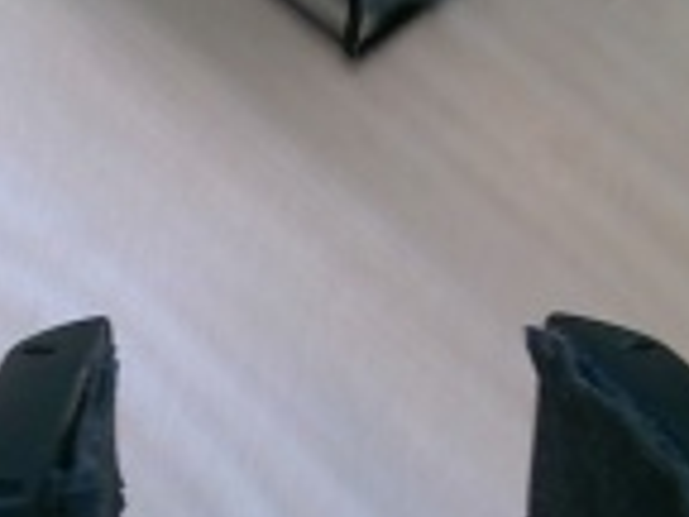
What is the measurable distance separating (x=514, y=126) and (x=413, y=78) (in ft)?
0.085

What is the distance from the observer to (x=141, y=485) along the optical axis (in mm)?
176

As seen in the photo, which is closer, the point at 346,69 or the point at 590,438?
the point at 590,438

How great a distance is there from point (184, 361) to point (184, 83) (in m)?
0.069

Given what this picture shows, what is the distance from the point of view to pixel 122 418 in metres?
0.182

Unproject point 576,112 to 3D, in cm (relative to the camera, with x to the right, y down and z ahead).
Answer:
(5.5, -3.5, 26.0)

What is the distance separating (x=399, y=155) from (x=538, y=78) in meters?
0.048

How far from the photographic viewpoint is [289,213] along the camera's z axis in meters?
0.218

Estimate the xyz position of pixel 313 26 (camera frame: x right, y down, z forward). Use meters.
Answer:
(-0.008, -0.054, 0.250)

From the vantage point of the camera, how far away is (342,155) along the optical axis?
23.1cm

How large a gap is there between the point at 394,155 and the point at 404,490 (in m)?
0.079

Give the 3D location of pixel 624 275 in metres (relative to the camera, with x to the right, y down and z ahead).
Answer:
(0.060, 0.004, 0.235)

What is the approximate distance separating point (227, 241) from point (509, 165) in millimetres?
72

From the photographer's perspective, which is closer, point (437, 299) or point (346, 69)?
point (437, 299)

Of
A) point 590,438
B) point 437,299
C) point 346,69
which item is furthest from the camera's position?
point 346,69

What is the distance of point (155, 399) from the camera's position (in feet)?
0.611

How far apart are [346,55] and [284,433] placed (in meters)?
0.099

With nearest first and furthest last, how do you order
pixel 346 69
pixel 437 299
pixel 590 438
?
pixel 590 438 → pixel 437 299 → pixel 346 69

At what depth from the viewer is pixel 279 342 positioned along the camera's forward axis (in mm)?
200

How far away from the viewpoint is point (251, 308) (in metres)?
0.203

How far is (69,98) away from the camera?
0.219 metres

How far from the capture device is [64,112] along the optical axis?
8.51 inches
